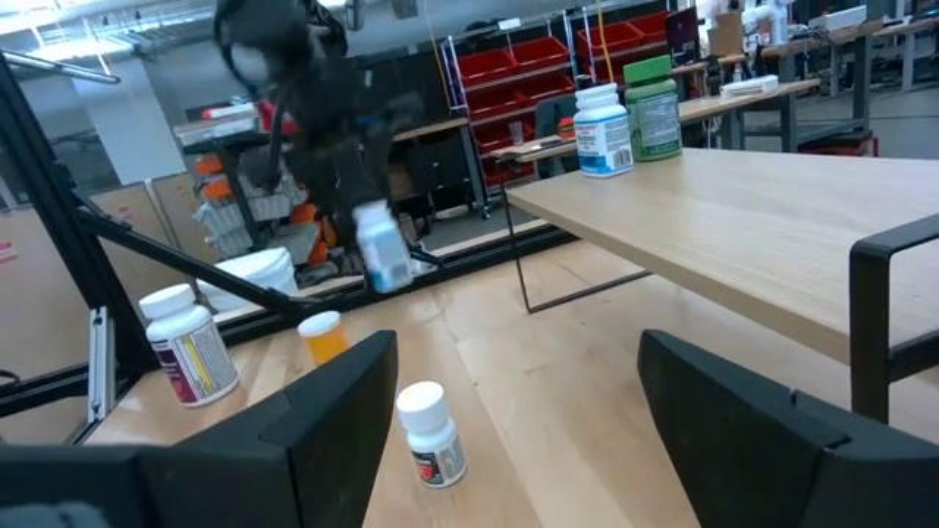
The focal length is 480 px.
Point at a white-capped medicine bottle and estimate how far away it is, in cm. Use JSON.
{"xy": [429, 424], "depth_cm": 31.0}
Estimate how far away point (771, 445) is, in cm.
6.5
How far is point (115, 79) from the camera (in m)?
4.17
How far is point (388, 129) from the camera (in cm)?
44.4
